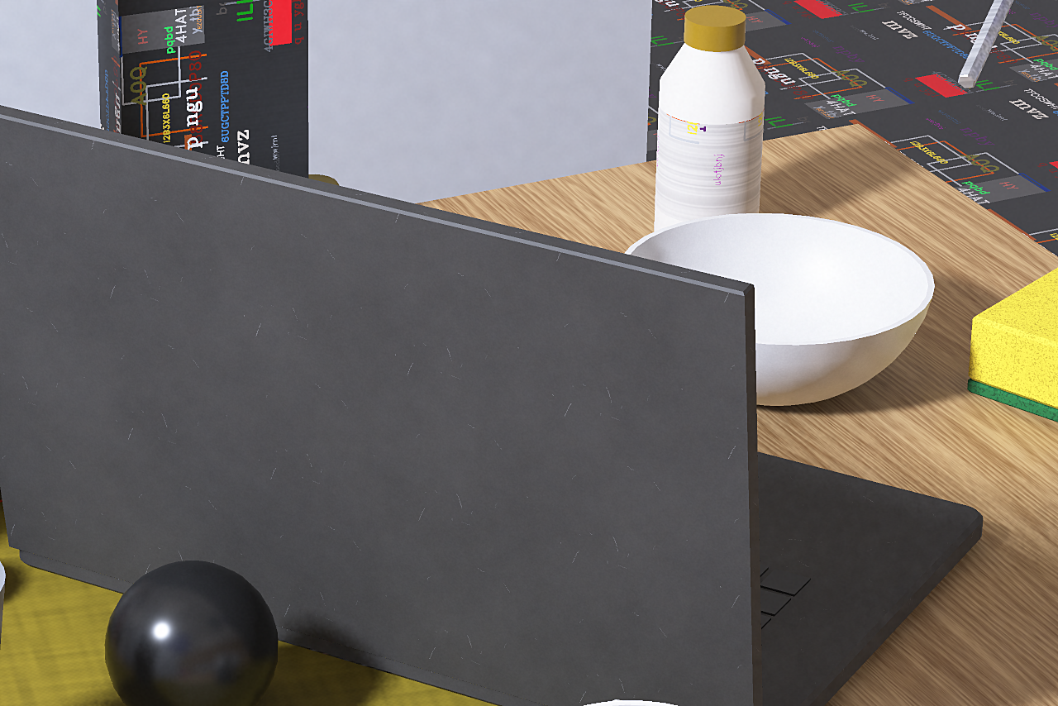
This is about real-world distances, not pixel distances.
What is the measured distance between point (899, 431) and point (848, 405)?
0.108ft

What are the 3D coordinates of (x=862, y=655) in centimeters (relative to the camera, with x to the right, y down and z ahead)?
(13.3, 12.1, 154.6)

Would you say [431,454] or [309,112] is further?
[309,112]

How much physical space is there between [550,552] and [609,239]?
19.42 inches

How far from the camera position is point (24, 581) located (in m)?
1.600

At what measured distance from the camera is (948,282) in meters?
1.895

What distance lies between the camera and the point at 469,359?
142.9 centimetres

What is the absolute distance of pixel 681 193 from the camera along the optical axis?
1.913m

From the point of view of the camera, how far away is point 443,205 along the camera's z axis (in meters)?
1.968

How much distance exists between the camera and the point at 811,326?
182.7 centimetres

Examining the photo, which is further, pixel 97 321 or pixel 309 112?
pixel 309 112

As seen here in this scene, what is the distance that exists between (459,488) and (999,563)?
28.6 cm

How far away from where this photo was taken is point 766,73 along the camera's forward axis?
461.8cm

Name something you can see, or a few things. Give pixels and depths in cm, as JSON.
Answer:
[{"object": "bottle", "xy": [709, 122], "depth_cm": 189.2}, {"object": "bowl", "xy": [807, 295], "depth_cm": 183.5}]

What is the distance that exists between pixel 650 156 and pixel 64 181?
291.7 centimetres

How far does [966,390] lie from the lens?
178.7 centimetres

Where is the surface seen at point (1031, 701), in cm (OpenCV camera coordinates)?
(19.9, 13.8, 153.5)

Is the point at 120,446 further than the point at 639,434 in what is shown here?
Yes
